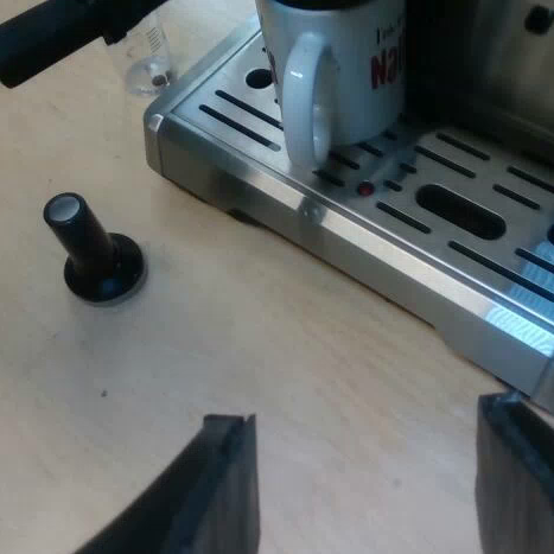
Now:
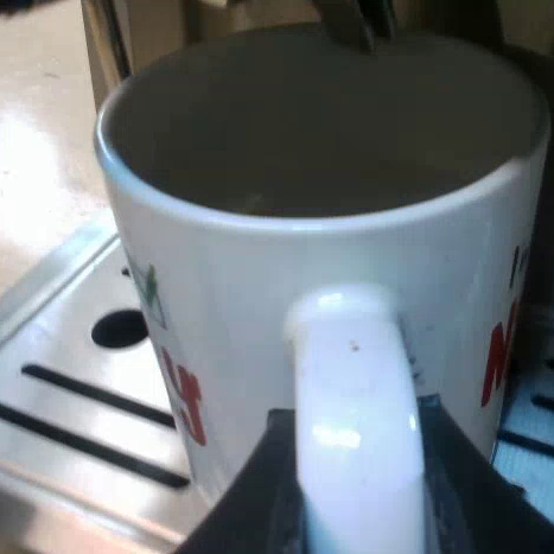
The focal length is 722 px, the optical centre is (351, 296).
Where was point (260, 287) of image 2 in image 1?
[298, 65]
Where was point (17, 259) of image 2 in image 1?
[210, 34]
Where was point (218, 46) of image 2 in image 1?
out of view
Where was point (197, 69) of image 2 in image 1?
out of view
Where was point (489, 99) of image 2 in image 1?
out of view
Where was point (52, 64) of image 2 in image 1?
out of view
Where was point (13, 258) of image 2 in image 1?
[207, 32]
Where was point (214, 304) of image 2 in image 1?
[285, 70]
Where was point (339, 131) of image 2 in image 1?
out of view
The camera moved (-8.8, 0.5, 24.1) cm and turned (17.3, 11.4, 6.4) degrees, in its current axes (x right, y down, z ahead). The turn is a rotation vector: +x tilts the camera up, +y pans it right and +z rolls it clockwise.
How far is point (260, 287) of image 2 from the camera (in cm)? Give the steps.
Match in image 1: (298, 65)
Lens distortion: small
Corrected for the turn = (298, 65) rotated by (-17.3, -11.4, -6.4) degrees = (141, 302)
Disparity in x = 141 - 260 = -119 px
Pixels from centre = 141 - 351 = -210 px
Depth = (focal length * move right - pixels from centre * move ahead) / disparity = (722 * (-8.8) - (-210) * 24.1) / (-119) = (-6353.6 - (-5061)) / (-119) = -1292.6 / (-119) = 10.9 cm
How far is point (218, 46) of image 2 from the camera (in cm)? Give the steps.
Match in image 1: out of view, so can't triangulate
Depth by eye ≈ 15.6 cm
